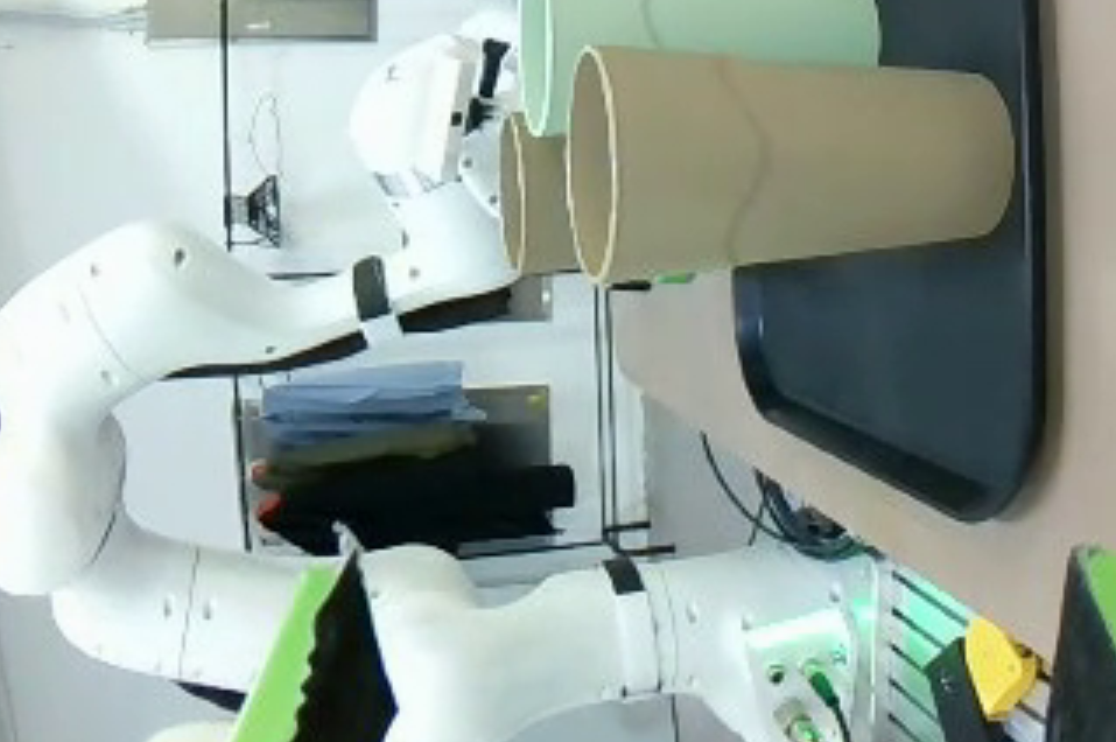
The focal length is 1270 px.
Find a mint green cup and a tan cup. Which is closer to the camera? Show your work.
Mint green cup: at (792, 15), depth ≈ 56.3 cm
Tan cup: at (711, 162), depth ≈ 42.6 cm
Depths: 42.6 < 56.3
Closer to the camera: tan cup
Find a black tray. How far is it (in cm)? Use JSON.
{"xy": [900, 358], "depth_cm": 56.5}
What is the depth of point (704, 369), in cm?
88.6
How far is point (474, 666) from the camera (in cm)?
88.9
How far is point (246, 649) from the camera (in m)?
0.888
